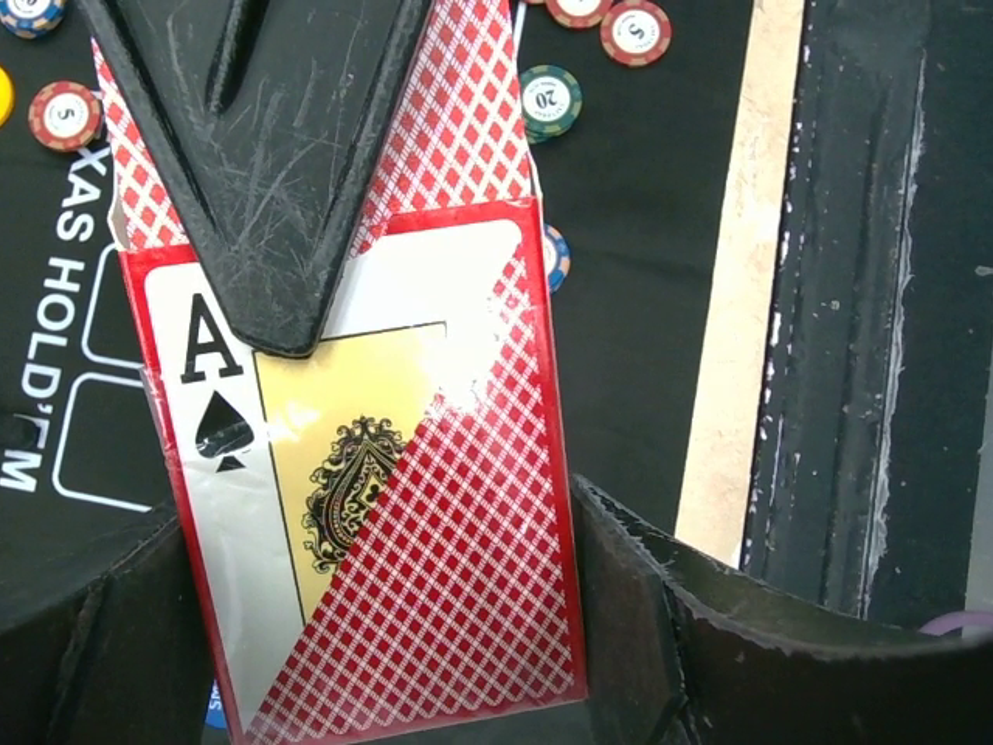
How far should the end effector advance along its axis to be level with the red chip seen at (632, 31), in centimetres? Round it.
~32cm
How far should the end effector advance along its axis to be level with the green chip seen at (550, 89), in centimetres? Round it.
~29cm
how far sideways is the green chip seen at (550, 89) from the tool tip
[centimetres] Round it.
Right by 7cm
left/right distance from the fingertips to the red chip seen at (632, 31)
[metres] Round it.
Right by 0.12m
